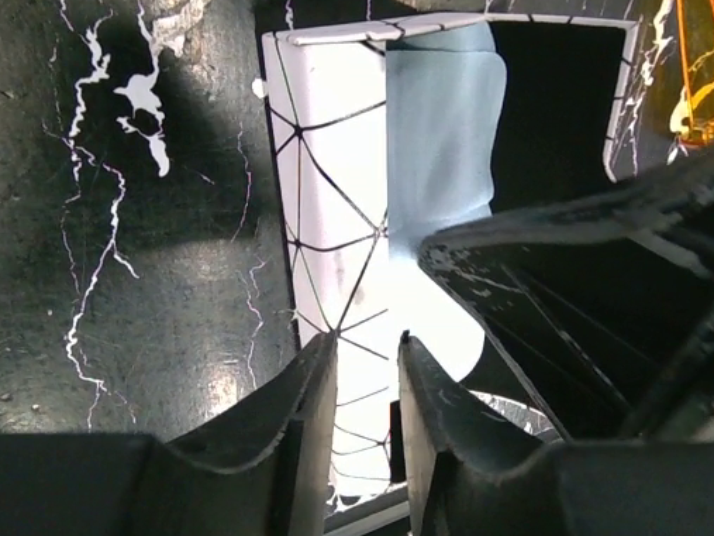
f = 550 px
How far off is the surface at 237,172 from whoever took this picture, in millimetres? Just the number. 160
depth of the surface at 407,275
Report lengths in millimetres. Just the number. 182
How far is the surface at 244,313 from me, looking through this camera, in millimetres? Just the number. 183
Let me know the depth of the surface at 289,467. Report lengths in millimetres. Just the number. 69
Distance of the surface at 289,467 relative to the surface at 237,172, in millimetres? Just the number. 108
